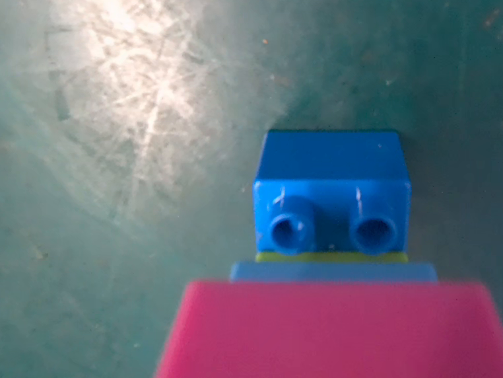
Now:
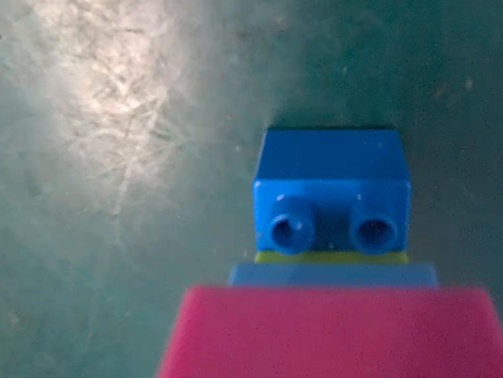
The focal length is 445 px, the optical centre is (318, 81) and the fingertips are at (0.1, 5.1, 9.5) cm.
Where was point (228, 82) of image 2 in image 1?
[265, 1]
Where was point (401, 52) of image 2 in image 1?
out of view
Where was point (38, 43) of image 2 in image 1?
out of view
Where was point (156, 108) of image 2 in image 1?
[190, 27]
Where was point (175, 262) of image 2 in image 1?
[202, 201]
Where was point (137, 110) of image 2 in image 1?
[171, 29]
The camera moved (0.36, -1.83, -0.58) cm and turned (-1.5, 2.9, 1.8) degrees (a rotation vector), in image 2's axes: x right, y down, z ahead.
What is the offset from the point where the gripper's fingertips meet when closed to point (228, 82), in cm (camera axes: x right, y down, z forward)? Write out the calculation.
Match in image 1: (265, 1)
Lens distortion: small
With the camera's turn undone = (265, 1) rotated by (1.5, -2.9, -1.8) degrees = (239, -10)
Disparity in y = -10 - 82 = -92 px
Pixels from centre = -10 - 81 = -91 px
Depth = (focal length * move down - pixels from centre * move ahead) / disparity = (445 * (-1.83) - (-91) * (-0.58)) / (-92) = (-814.35 - 52.78) / (-92) = -867.13 / (-92) = 9.4 cm
Right of the camera = (x - centre x) * depth / focal length = (228 - 318) * 9.4 / 445 = -1.9 cm
Down from the camera = (y - centre y) * depth / focal length = (82 - 81) * 9.4 / 445 = 0.0 cm
From the fingertips = (right, down, depth) - fingertips = (-1.9, 0.0, 9.4) - (0.1, 5.1, 9.5) = (-2.0, -5.1, -0.1) cm
Between the fingers? no
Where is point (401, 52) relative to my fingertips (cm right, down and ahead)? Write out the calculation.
Match in image 1: out of view, so can't triangulate
Estimated depth: about 10.0 cm
Right of the camera = (x - centre x) * depth / focal length = (401 - 318) * 10.0 / 445 = 1.9 cm
Down from the camera = (y - centre y) * depth / focal length = (52 - 81) * 10.0 / 445 = -0.7 cm
From the fingertips = (right, down, depth) - fingertips = (1.9, -0.7, 10.0) - (0.1, 5.1, 9.5) = (1.8, -5.8, 0.5) cm
Between the fingers? no
